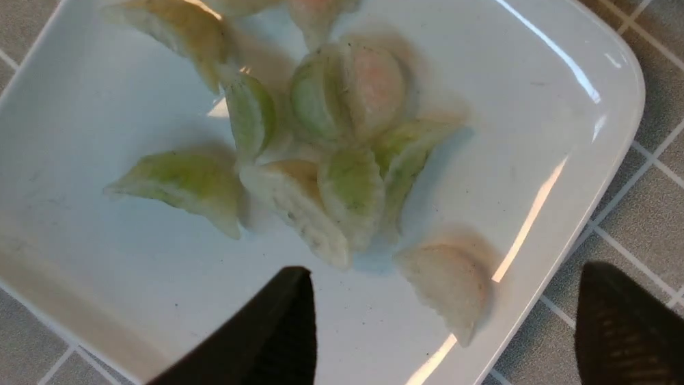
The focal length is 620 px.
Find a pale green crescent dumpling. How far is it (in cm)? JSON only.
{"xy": [180, 178], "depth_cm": 26.4}
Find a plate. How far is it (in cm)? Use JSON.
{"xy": [123, 267], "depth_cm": 28.7}
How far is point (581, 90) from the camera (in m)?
0.271
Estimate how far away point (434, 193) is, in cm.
27.9
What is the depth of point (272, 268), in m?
0.284
